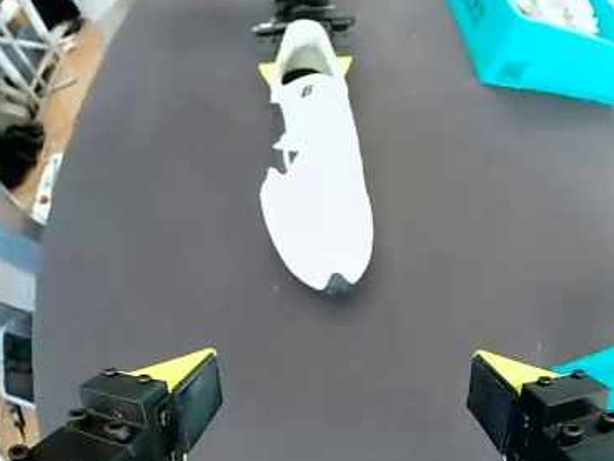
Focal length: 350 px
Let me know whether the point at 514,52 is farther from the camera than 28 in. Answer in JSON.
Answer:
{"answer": false}
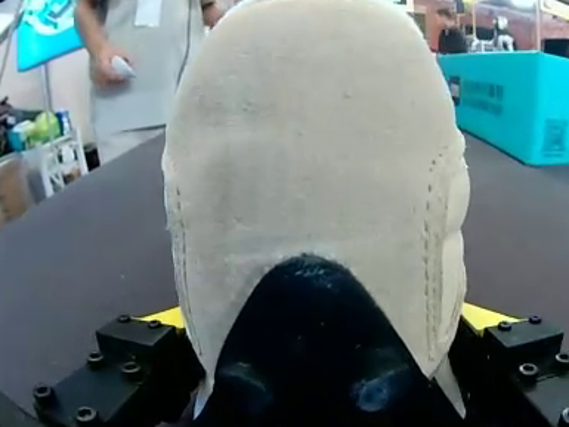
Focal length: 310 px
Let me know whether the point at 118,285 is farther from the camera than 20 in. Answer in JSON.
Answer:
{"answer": false}
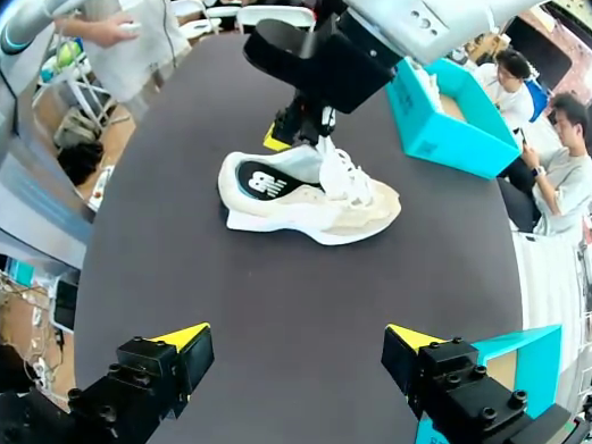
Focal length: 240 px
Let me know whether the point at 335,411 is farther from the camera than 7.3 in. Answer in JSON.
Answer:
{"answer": true}
